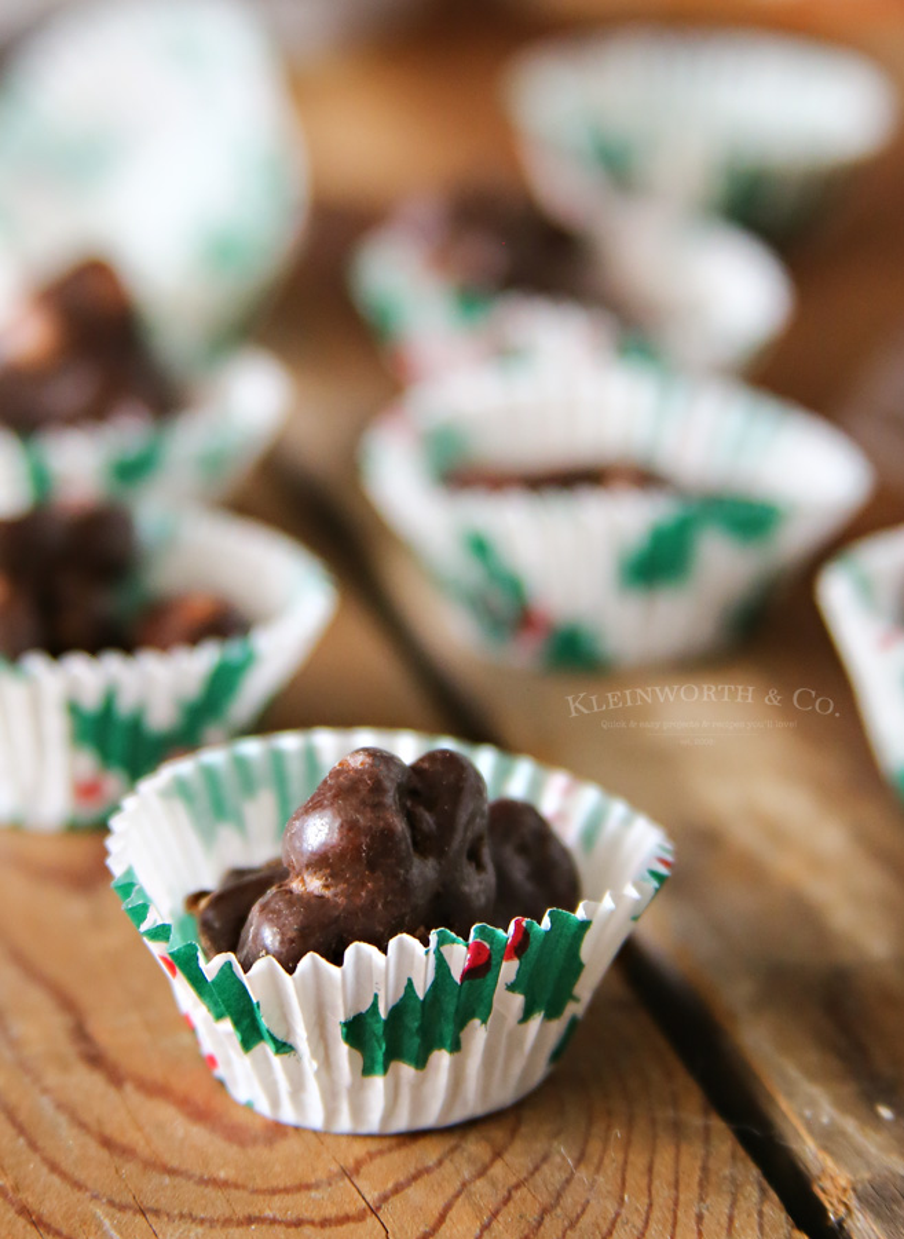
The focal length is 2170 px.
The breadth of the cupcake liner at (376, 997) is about 1.6 inches.
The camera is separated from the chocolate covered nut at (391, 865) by 6.9 inches.
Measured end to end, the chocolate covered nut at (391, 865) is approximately 1.2 inches.
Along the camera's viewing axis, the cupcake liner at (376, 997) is 7.0 inches out.
